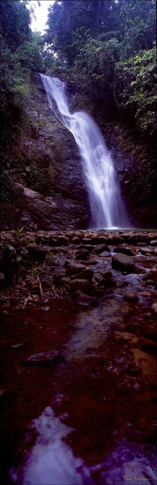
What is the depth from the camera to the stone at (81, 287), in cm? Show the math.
Edges: (68, 286), (91, 286)
Physical size across the view: about 31.9 cm
Size in the image = 91 - 68 = 23 px
Focal length: about 230 px
Distance = focal length * physical size / size in the image = 230 * 31.9 / 23 = 319.0 cm
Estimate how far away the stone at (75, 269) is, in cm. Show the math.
Edges: (65, 270), (85, 267)
Physical size across the view: about 32.0 cm
Size in the image = sqrt((85 - 65)^2 + (270 - 267)^2) = 20 px
Distance = focal length * physical size / size in the image = 230 * 32.0 / 20 = 368.0 cm
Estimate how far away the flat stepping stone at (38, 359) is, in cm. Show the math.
Edges: (21, 363), (61, 356)
Physical size across the view: about 30.5 cm
Size in the image = sqrt((61 - 21)^2 + (363 - 356)^2) = 41 px
Distance = focal length * physical size / size in the image = 230 * 30.5 / 41 = 171.1 cm
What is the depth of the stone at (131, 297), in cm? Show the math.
Edges: (123, 297), (138, 297)
Physical size across the view: about 19.2 cm
Size in the image = 138 - 123 = 15 px
Distance = focal length * physical size / size in the image = 230 * 19.2 / 15 = 294.4 cm
